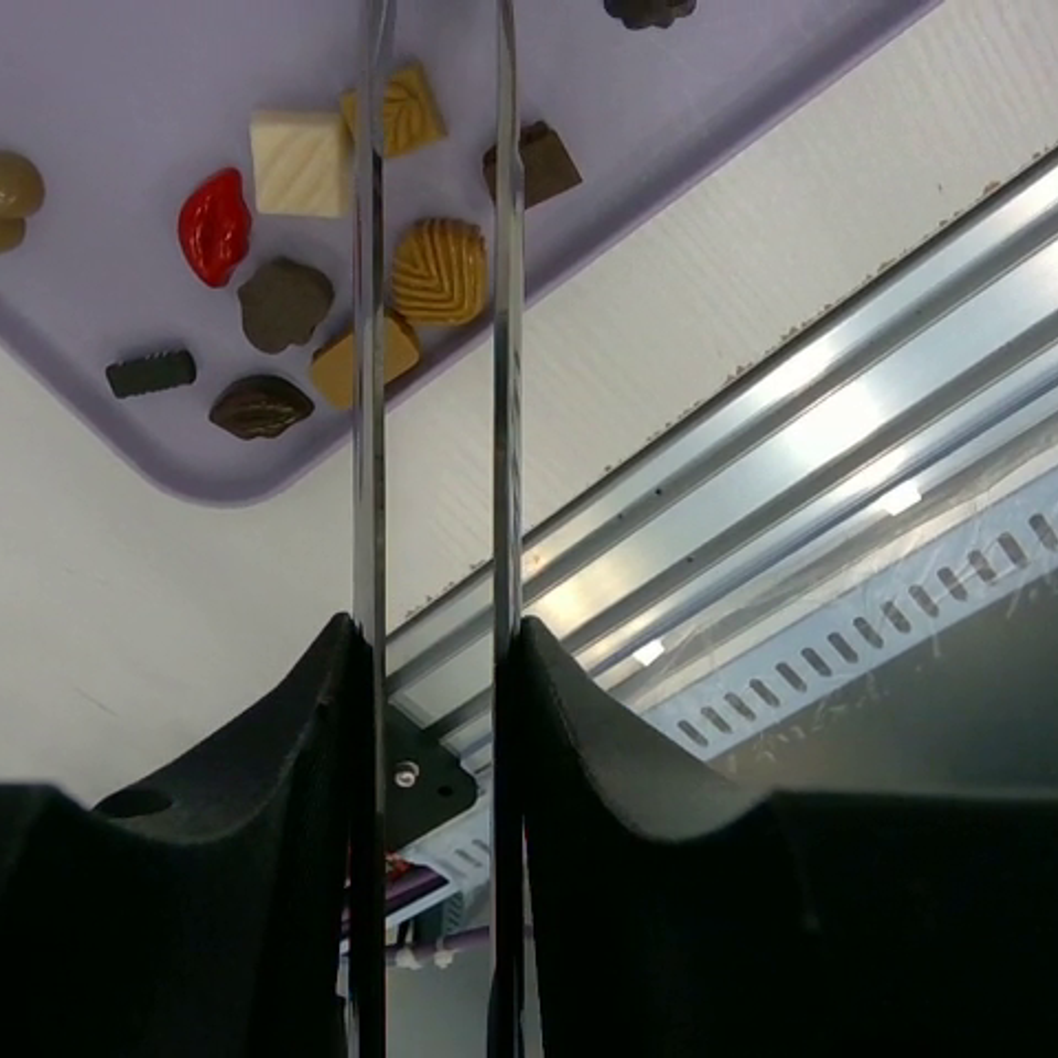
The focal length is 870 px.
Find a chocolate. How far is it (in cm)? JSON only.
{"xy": [285, 303], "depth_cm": 24.4}
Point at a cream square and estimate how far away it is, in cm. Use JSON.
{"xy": [300, 148], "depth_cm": 22.4}
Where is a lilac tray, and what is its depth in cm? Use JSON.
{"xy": [128, 98], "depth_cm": 23.2}
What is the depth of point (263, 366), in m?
0.271
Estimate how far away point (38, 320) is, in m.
0.266
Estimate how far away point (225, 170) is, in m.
0.240
